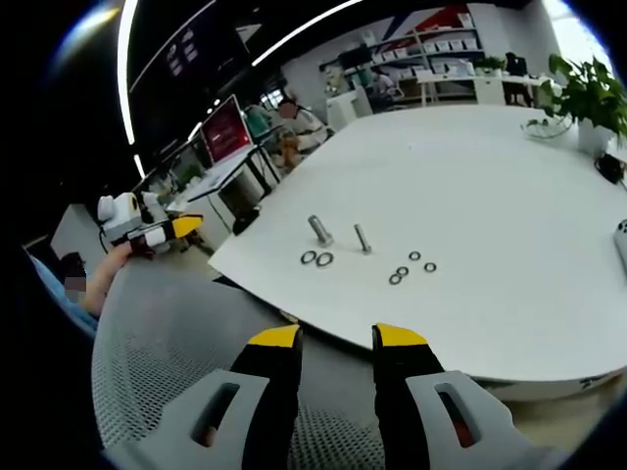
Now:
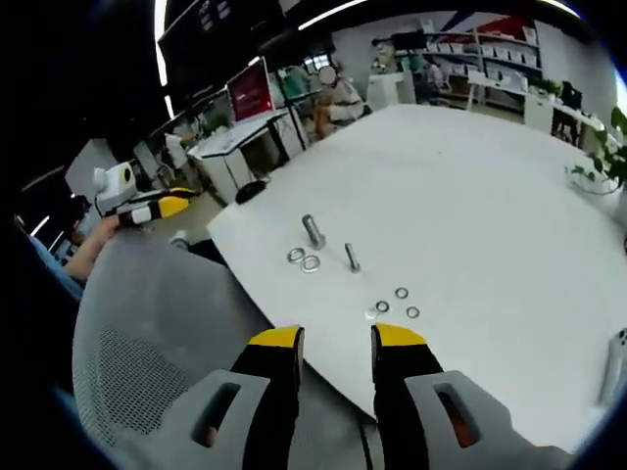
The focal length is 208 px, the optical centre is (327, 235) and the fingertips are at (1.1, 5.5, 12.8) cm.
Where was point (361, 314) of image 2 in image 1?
[382, 284]
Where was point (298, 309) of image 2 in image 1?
[321, 300]
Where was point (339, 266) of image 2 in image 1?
[351, 254]
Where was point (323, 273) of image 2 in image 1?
[338, 264]
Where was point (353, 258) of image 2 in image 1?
[363, 240]
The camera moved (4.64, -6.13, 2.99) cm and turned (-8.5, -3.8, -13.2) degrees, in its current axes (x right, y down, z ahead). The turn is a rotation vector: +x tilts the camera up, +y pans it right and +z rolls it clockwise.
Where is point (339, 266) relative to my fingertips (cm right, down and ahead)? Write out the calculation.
Same point in image 1: (351, 254)
Lens distortion: small
With the camera's turn undone = (351, 254) rotated by (8.5, 3.8, 13.2) degrees = (363, 230)
Parallax in y = 230 - 266 = -36 px
Pixels from centre = 230 - 235 = -5 px
Depth = (focal length * move down - pixels from centre * move ahead) / parallax = (208 * (-6.13) - (-5) * 2.99) / (-36) = (-1275.04 - (-14.95)) / (-36) = -1260.09 / (-36) = 35.0 cm
Right of the camera = (x - centre x) * depth / focal length = (339 - 327) * 35.0 / 208 = 2.0 cm
Down from the camera = (y - centre y) * depth / focal length = (266 - 235) * 35.0 / 208 = 5.2 cm
From the fingertips = (right, down, depth) - fingertips = (2.0, 5.2, 35.0) - (1.1, 5.5, 12.8) = (0.9, -0.3, 22.2) cm
Is that point where the fingertips would close? no
